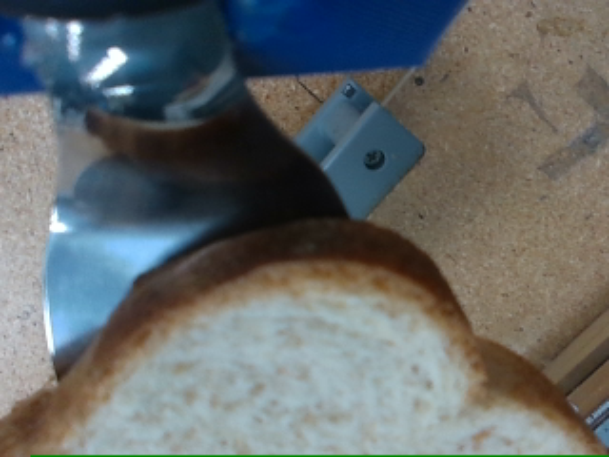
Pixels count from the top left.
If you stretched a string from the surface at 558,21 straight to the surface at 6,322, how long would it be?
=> ~27.3cm
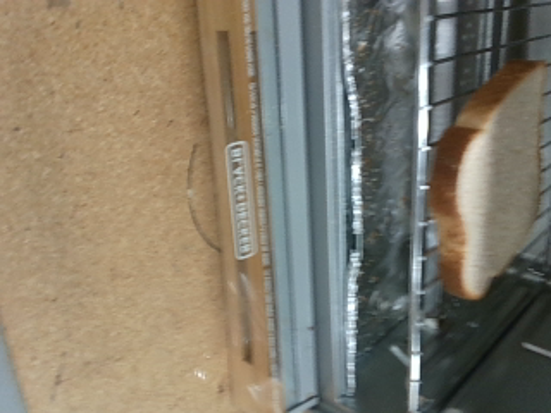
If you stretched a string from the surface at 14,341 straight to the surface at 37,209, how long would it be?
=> ~6.5cm
